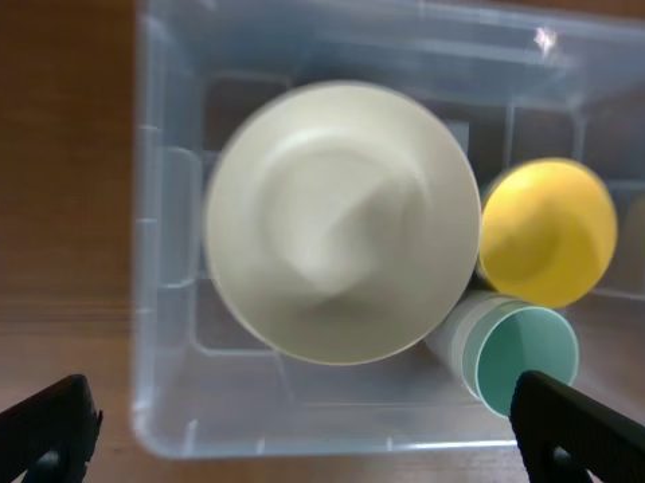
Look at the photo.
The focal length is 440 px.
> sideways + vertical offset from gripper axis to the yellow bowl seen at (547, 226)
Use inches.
Move the gripper 8.2 in to the right and 3.2 in down.
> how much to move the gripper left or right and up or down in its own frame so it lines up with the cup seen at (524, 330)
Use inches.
To center the cup seen at (524, 330) on the tool axis, the gripper moves 5.8 in to the right and 4.5 in down.
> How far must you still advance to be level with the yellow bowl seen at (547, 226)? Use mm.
277 mm from the fingertips.
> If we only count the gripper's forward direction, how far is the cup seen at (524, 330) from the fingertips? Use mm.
Estimated 172 mm.
